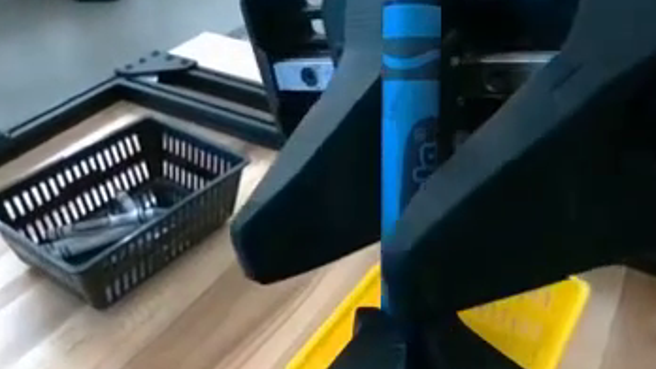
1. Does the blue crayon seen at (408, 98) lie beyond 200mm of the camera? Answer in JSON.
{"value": false}
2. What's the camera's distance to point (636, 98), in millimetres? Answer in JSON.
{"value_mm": 106}
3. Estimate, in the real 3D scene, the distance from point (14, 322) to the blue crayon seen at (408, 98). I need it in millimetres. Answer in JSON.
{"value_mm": 378}
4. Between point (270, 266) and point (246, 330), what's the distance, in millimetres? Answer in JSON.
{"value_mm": 299}
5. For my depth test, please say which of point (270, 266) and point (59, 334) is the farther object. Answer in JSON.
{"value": "point (59, 334)"}
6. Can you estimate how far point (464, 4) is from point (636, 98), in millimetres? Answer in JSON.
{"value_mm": 55}
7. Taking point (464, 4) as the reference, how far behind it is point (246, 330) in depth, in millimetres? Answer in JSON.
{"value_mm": 238}
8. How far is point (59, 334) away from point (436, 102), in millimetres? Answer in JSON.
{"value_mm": 357}
